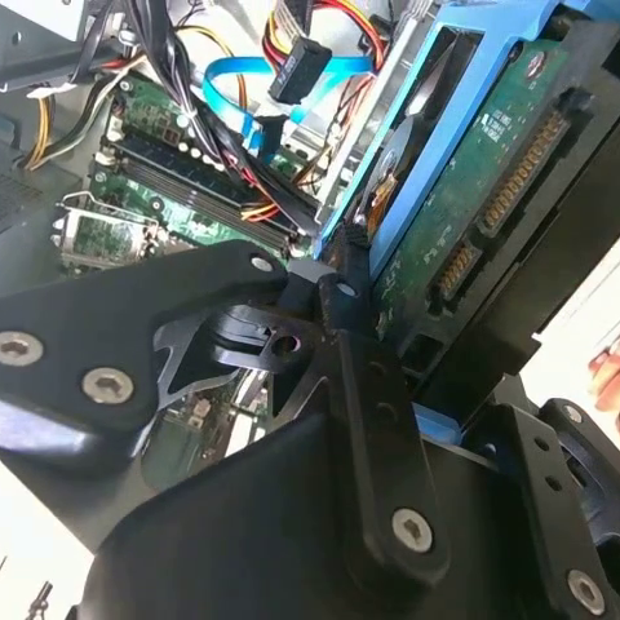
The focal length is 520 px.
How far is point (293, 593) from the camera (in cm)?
5.6
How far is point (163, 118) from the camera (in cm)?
35.4
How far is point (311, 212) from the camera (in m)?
0.31
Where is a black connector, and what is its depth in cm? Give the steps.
Position in the image: (301, 71)
Opposite edges: (284, 103), (316, 43)
Apparent size = sqrt((316 - 284)^2 + (103 - 43)^2) = 68 px
Real size: about 2.4 cm
Distance = focal length * real size / apparent size = 520 * 2.4 / 68 = 18.4 cm
